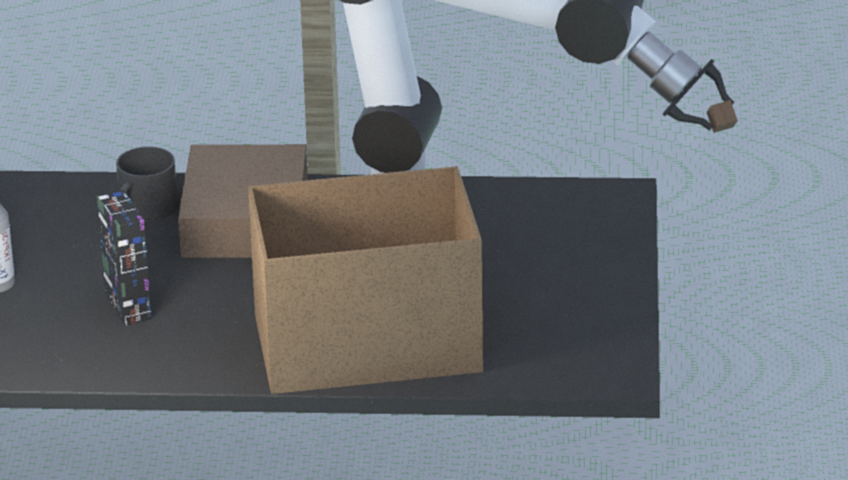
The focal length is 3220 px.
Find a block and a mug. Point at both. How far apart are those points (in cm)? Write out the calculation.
Block: pixel (722, 116), depth ≈ 461.3 cm
Mug: pixel (149, 181), depth ≈ 485.8 cm
Offset across the image ≈ 84.5 cm
Depth offset = 485.8 - 461.3 = 24.5 cm
Straight-line distance = √(offset across the image² + depth offset²) = √(84.5² + 24.5²) = 88.0 cm
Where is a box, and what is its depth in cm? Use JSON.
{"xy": [226, 195], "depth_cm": 482.2}
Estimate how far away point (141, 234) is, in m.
4.587
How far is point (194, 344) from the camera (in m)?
4.611
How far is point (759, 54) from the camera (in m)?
6.741
